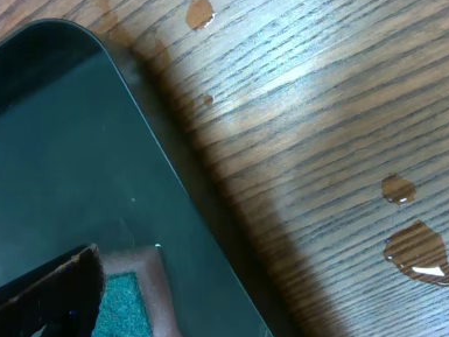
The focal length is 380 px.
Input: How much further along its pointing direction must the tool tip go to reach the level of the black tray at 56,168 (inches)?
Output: 3.6 inches
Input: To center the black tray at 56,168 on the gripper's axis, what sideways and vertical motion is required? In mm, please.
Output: left: 114 millimeters, down: 27 millimeters
